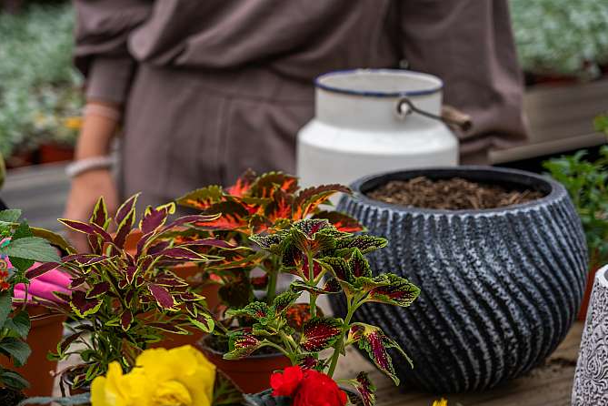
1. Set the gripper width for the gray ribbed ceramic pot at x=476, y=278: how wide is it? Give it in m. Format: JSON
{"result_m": 0.25}
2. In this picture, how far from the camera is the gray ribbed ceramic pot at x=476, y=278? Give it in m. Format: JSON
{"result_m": 1.58}
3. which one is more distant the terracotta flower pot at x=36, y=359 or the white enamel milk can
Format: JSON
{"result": "white enamel milk can"}
